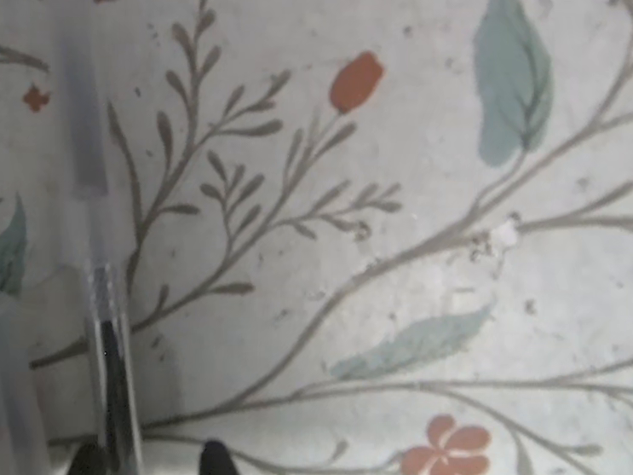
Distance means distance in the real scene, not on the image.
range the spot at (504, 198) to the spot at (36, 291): 0.079 metres.
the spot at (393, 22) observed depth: 0.091 metres.
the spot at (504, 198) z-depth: 0.106 metres.
